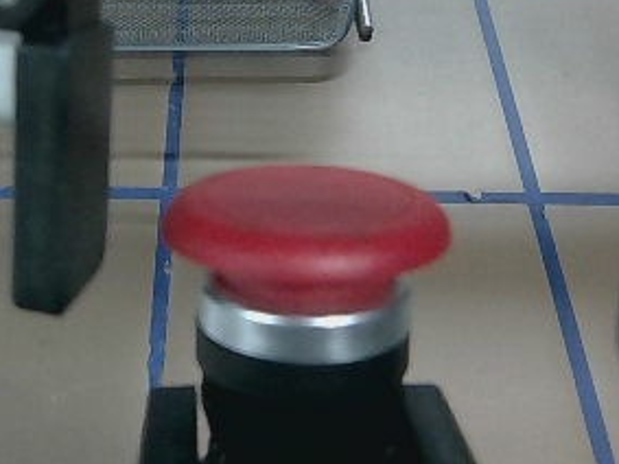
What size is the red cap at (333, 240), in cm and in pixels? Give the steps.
Real size ~ 3.7 cm
Endpoints: (167, 240), (449, 240)
Apparent size = 449 - 167 = 282 px
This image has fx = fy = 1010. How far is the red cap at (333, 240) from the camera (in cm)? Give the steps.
Distance = focal length * real size / apparent size = 1010 * 3.7 / 282 = 13.3 cm
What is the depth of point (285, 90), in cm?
73.8
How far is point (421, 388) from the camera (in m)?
0.15
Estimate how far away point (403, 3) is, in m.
0.81
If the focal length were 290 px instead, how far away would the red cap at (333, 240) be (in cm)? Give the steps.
Distance = focal length * real size / apparent size = 290 * 3.7 / 282 = 3.8 cm
